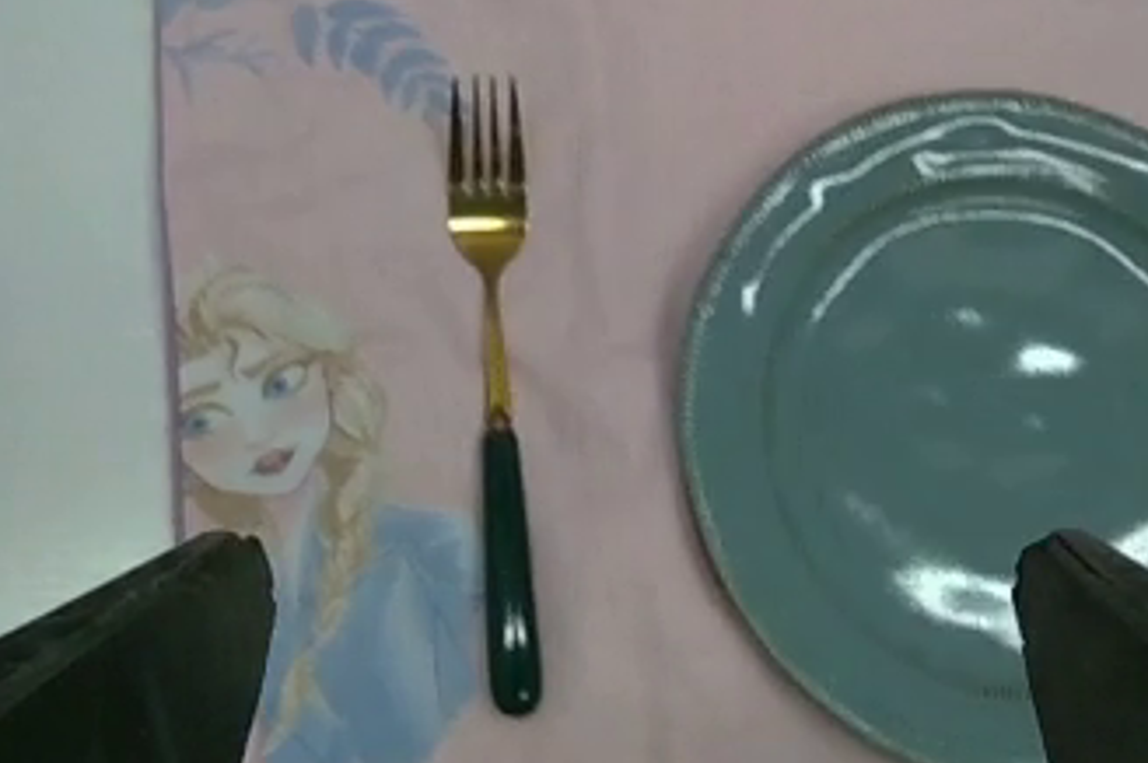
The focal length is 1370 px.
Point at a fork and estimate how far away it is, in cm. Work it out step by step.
Position in the image: (488, 194)
Edges: (484, 78), (503, 711)
Apparent size = √((503 - 484)² + (711 - 78)²) = 633 px
Actual size ≈ 19.6 cm
Distance from the camera = focal length × actual size / apparent size = 1370 × 19.6 / 633 = 42.4 cm
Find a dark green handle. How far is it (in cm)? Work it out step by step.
Position in the image: (512, 607)
Edges: (503, 424), (516, 714)
Apparent size = √((516 - 503)² + (714 - 424)²) = 290 px
Actual size ≈ 8.4 cm
Distance from the camera = focal length × actual size / apparent size = 1370 × 8.4 / 290 = 39.7 cm
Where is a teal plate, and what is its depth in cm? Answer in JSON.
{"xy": [992, 323], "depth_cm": 43.9}
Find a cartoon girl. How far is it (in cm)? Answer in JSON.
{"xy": [372, 659], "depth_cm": 39.1}
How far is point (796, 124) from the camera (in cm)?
44.8
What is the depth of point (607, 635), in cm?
40.2
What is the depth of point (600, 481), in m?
0.41
